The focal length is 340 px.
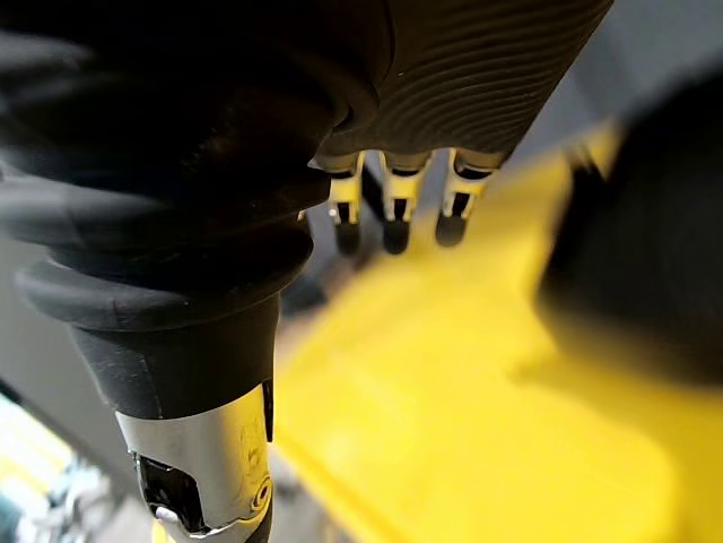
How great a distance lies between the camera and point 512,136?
92 millimetres

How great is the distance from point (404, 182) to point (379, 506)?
8.22 inches

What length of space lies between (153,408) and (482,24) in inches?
3.35

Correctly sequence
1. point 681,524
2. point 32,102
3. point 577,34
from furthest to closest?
point 681,524
point 577,34
point 32,102

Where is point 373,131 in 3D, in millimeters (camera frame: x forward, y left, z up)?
(86, -4, 39)

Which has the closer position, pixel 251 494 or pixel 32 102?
pixel 32 102

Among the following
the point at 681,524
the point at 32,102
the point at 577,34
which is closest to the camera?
the point at 32,102

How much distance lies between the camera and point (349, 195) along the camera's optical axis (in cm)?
14.9

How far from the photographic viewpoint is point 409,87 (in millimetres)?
69

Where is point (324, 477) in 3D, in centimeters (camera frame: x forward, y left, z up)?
(28.7, 2.6, -15.9)

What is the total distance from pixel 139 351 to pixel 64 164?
29mm

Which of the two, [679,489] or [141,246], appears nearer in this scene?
[141,246]

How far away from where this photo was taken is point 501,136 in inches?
3.58

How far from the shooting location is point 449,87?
0.069 meters

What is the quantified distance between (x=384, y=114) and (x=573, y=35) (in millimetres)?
37

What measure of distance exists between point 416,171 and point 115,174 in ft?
0.381

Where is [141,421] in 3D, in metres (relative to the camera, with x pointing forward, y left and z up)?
(0.063, 0.039, -0.025)

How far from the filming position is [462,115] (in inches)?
3.14

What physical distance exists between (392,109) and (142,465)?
90 millimetres

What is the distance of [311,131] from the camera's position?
56 mm

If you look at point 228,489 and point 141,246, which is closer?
point 141,246

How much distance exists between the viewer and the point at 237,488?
7.6cm

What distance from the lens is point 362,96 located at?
0.060 metres
